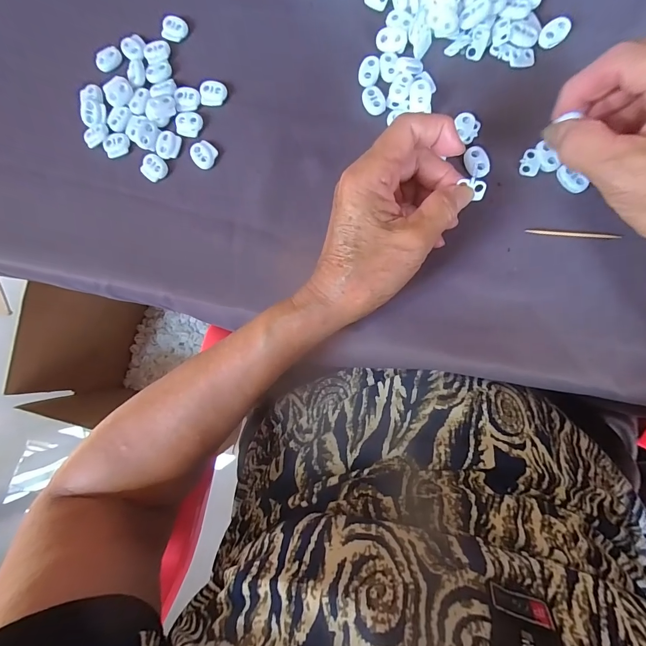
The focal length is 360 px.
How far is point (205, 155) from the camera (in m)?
0.28
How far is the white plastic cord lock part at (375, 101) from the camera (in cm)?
26.8
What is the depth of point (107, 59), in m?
0.30
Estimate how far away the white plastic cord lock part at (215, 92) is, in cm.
29.0
